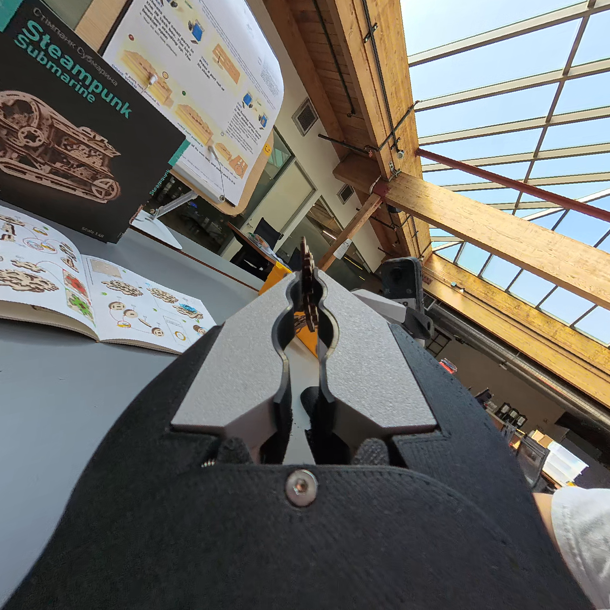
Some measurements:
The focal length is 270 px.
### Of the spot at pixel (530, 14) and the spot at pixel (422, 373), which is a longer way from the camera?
The spot at pixel (530, 14)

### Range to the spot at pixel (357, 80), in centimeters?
338.2 cm

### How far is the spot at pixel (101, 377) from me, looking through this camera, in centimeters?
18.0 cm

